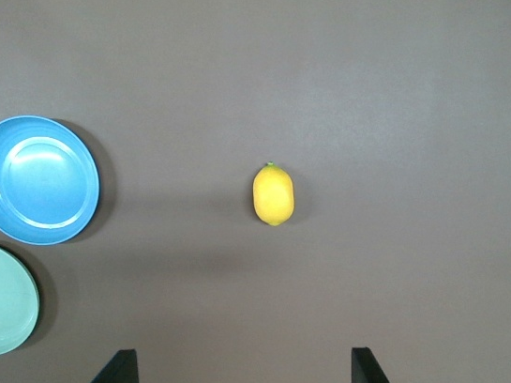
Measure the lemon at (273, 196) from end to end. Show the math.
True size: about 9.1 cm
Opposite edges: (273, 163), (273, 225)
Size in the image = 225 - 163 = 62 px
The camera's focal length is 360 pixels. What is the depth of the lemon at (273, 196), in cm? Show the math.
Depth = focal length * true size / size in the image = 360 * 9.1 / 62 = 52.8 cm
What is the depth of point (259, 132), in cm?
55.9
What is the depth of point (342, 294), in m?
0.60
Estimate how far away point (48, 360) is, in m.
0.64
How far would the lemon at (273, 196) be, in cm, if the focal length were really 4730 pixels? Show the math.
Depth = focal length * true size / size in the image = 4730 * 9.1 / 62 = 694.2 cm
